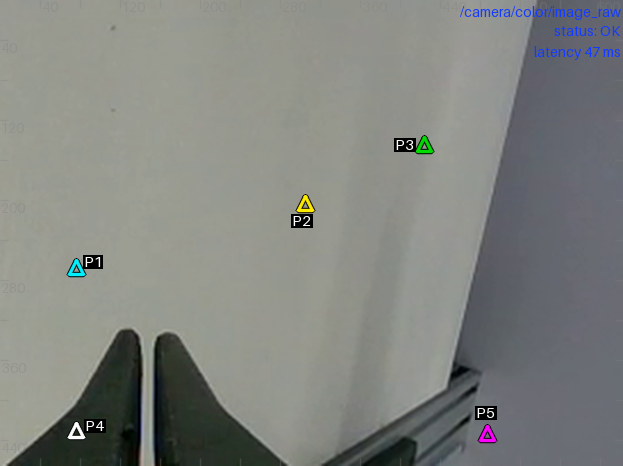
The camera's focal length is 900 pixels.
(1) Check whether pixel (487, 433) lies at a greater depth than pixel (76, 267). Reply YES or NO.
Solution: YES
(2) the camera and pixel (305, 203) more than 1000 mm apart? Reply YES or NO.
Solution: NO
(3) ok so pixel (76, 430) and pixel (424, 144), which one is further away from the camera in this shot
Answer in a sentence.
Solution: My answer is pixel (424, 144).
